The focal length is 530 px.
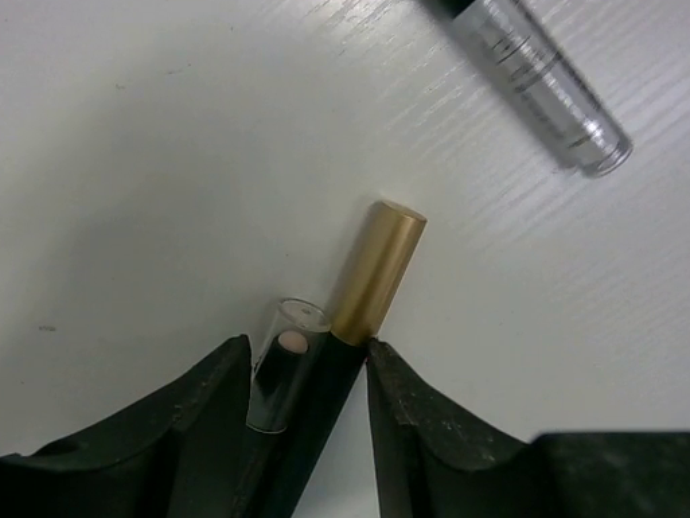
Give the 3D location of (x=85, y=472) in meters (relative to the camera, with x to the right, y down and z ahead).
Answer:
(-0.025, 0.021, 0.049)

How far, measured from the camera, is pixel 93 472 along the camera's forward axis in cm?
5.1

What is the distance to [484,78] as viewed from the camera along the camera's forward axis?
13.8 cm

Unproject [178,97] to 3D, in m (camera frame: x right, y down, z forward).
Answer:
(-0.042, -0.040, 0.132)

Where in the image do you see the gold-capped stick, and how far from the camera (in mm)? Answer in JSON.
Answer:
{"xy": [330, 402], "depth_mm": 149}

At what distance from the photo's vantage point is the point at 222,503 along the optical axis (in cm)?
10.9

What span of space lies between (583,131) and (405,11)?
5.7 centimetres

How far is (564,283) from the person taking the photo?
0.160m

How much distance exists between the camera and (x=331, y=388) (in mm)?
148

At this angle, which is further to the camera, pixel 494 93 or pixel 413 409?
pixel 494 93

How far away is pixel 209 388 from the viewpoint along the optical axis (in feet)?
0.335

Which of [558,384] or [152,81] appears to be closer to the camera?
[152,81]

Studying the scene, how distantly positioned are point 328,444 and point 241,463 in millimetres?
31

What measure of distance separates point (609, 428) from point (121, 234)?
17.5 centimetres

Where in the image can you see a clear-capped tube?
(284, 362)

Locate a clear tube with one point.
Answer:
(541, 80)

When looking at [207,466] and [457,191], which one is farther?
[457,191]

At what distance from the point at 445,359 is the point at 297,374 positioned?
0.159ft

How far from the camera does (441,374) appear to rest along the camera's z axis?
16.6 centimetres

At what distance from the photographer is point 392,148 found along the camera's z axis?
142 mm
